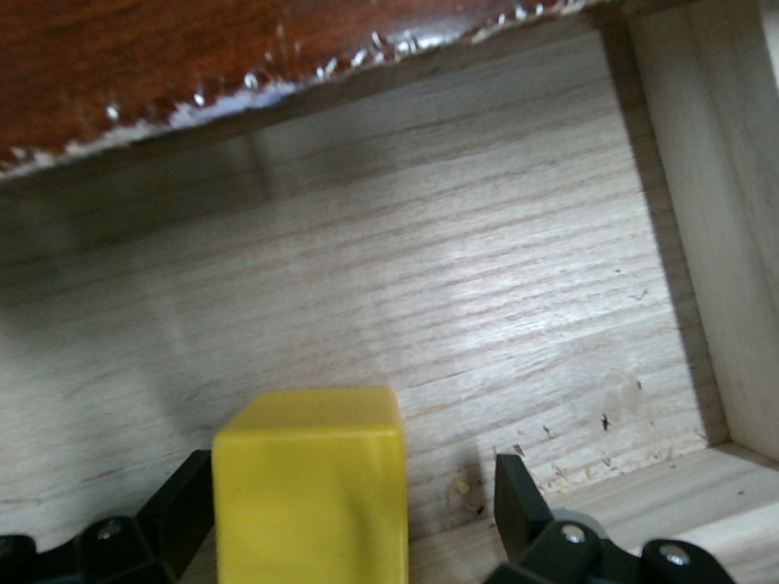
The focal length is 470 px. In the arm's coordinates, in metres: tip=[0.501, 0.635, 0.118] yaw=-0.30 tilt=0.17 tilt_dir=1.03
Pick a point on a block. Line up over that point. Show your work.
Block: at (310, 481)
Going straight down, the gripper lands at: (361, 465)
Offset right in the image ≈ -0.011 m
Offset up in the image ≈ 0.010 m (measured parallel to the ground, though from here the point appears below the landing spot)
Image right, in the arm's axes = (cos(yaw), sin(yaw)) = (cos(-0.30), sin(-0.30)) = (0.955, -0.296)
Image up, in the arm's axes = (-sin(yaw), cos(yaw)) = (0.296, 0.955)
Move = offset right * image right + offset up * image up = -0.011 * (0.955, -0.296) + 0.010 * (0.296, 0.955) = (-0.008, 0.013) m
Goal = tip + move = (0.501, 0.635) + (-0.008, 0.013) = (0.493, 0.648) m
Distance to move = sqrt((-0.008)^2 + 0.013^2) = 0.015 m
Lined up to begin with (within 0.02 m)? 0.015 < 0.02, so yes
